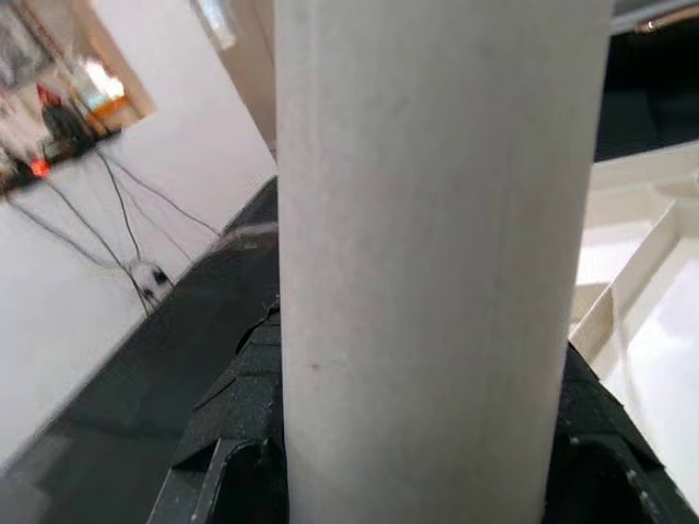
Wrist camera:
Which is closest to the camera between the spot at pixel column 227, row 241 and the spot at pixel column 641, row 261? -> the spot at pixel column 641, row 261
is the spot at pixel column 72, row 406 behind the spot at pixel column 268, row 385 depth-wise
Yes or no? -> yes
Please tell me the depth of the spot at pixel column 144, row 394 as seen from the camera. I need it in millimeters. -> 495 mm
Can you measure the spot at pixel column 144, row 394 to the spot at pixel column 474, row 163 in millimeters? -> 536 mm
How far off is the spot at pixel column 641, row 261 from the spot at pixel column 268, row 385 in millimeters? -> 352 mm
